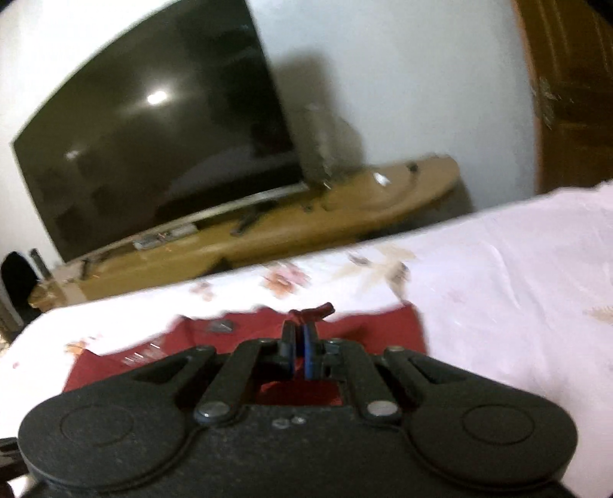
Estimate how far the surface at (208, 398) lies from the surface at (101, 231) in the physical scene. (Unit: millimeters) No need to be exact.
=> 1166
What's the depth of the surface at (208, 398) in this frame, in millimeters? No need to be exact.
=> 61
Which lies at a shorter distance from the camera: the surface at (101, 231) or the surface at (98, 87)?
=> surface at (98, 87)
